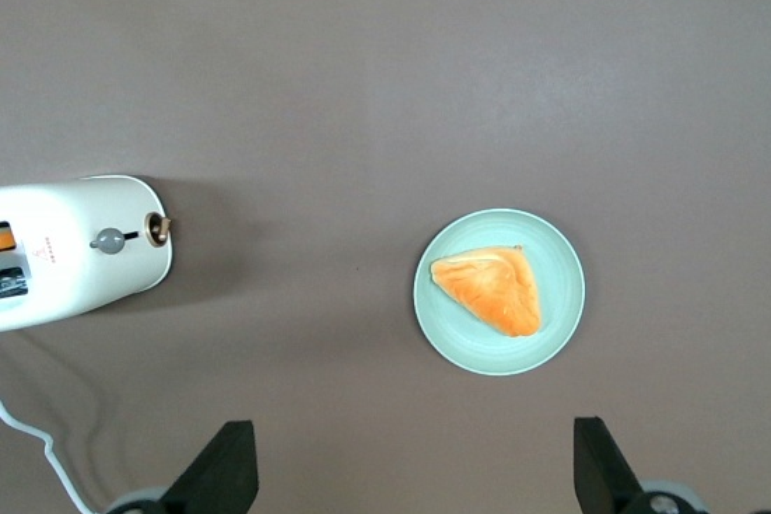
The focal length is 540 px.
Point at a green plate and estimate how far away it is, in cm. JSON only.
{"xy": [462, 339], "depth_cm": 64.4}
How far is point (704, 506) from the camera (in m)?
0.69
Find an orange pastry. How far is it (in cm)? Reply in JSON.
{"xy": [490, 280], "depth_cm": 60.5}
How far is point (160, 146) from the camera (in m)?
0.62
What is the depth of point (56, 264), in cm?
47.5
